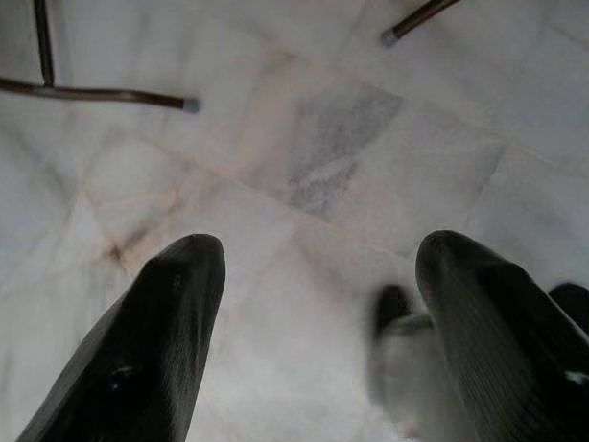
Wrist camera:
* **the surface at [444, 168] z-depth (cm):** 66
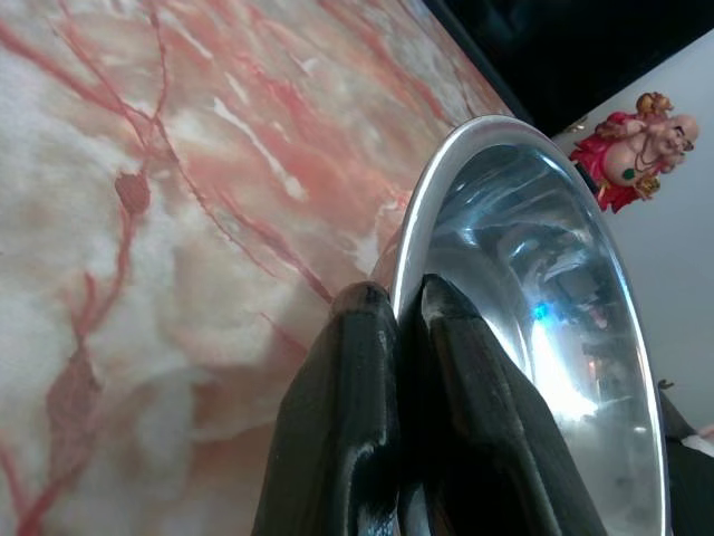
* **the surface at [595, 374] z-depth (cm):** 21
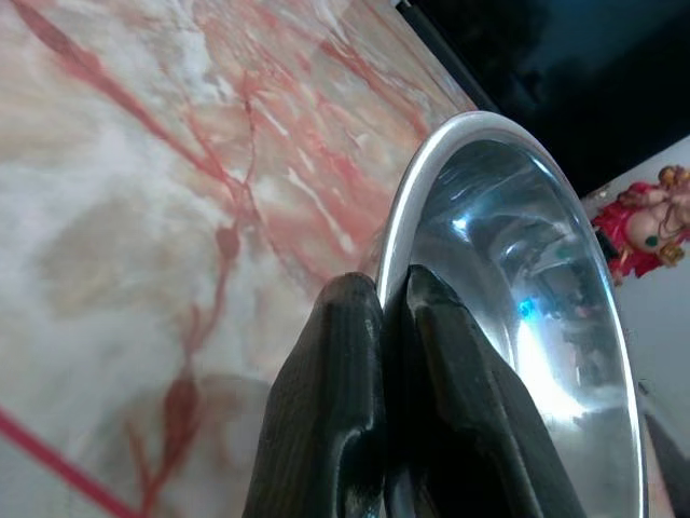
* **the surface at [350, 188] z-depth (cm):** 35
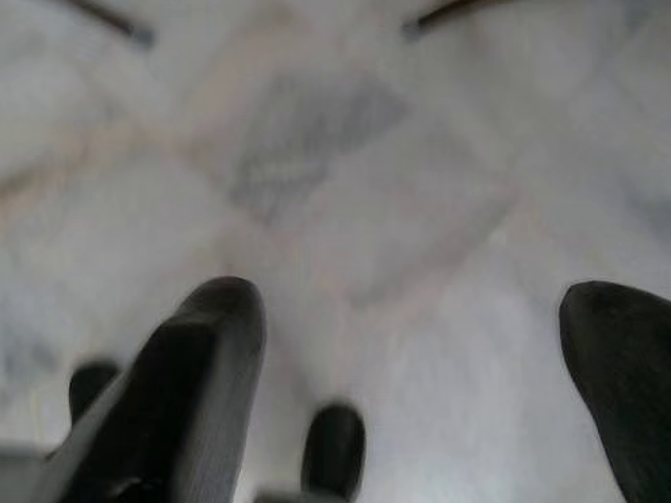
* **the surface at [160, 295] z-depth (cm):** 70
